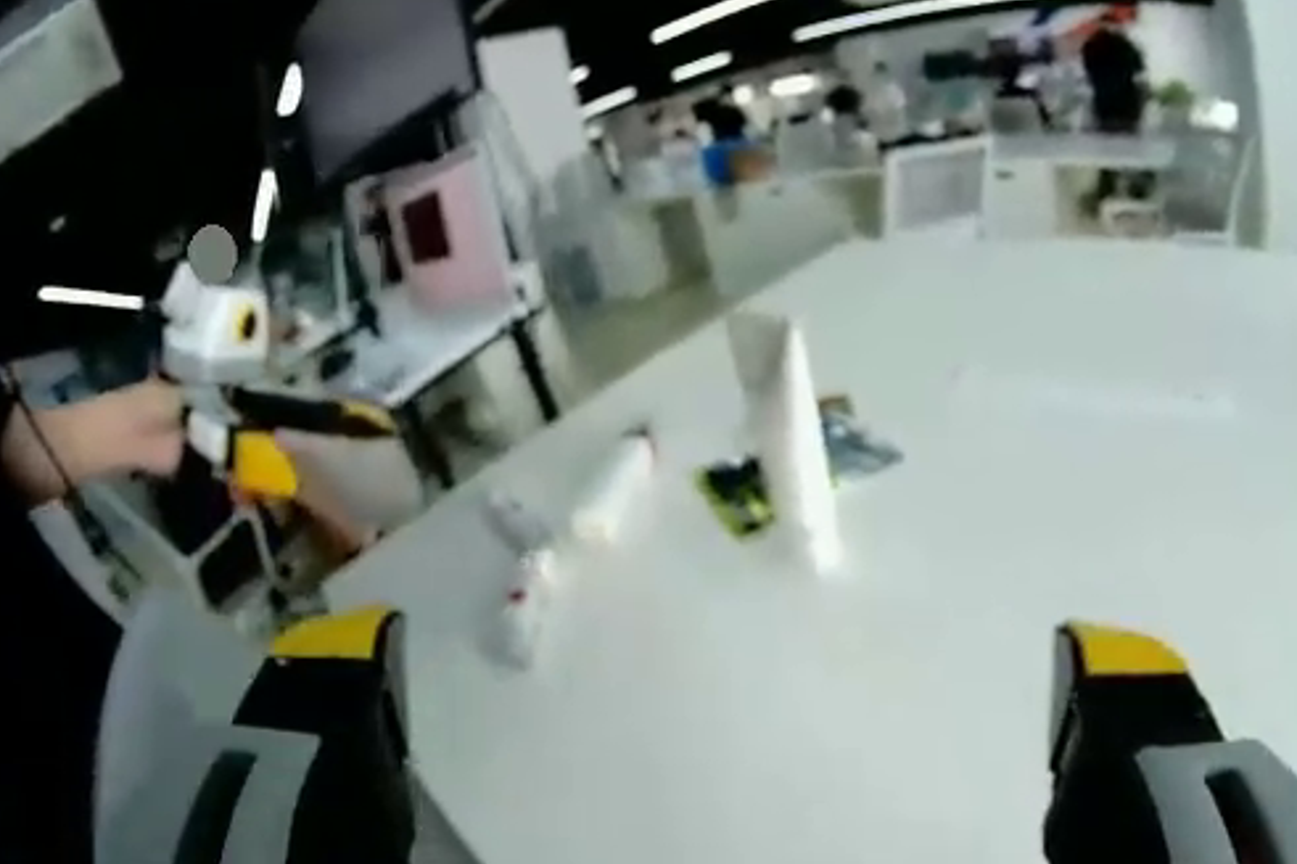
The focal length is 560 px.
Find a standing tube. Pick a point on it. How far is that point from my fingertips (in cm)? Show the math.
Where the fingertips would meet: at (778, 596), depth ~ 12.8 cm
Standing tube: at (788, 437), depth ~ 33.2 cm
Forward = object depth - fingertip depth = 33.2 - 12.8 = 20.4 cm
Right of the fingertips ~ 2.2 cm
Down from the fingertips ~ -1.4 cm
Total distance = sqrt(forward**2 + right**2 + down**2) = sqrt(20.4**2 + 2.2**2 + (-1.4)**2) = 20.6 cm
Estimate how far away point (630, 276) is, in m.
4.01
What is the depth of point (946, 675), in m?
0.26
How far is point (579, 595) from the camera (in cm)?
39.6
